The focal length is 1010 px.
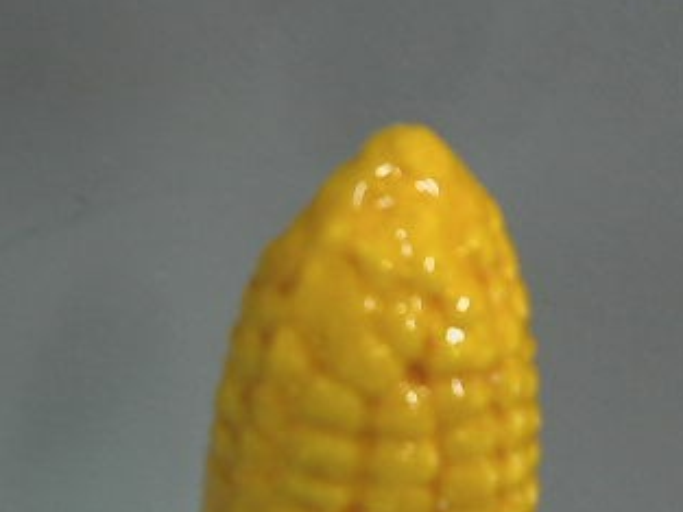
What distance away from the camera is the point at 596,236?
0.895 ft

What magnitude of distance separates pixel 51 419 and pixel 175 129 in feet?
0.310

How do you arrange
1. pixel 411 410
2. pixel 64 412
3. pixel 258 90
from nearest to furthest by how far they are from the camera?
pixel 411 410 → pixel 258 90 → pixel 64 412

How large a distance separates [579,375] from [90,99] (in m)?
0.152

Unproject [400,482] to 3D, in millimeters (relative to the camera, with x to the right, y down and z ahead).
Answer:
(7, 27, 124)

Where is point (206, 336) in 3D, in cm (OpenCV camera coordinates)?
(-3.8, 2.3, 28.3)

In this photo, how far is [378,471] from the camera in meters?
0.123

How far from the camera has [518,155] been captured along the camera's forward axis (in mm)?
268

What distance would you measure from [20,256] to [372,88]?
0.109 m

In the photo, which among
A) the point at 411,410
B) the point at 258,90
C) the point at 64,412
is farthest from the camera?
the point at 64,412

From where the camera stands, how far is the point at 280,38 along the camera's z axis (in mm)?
262

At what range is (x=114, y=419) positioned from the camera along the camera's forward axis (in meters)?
0.290

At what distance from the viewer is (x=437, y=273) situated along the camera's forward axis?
128 mm

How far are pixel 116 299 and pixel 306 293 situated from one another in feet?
0.540

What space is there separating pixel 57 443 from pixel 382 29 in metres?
0.152

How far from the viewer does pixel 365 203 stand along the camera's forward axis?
5.28 inches

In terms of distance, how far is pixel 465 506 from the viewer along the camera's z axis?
126 mm

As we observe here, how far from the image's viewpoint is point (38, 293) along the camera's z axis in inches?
11.06

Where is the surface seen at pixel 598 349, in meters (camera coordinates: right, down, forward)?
(0.069, 0.025, 0.280)

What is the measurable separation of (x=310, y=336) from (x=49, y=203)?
0.170 m

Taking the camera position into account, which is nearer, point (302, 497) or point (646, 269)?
point (302, 497)

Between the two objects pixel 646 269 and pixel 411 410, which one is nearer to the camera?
pixel 411 410
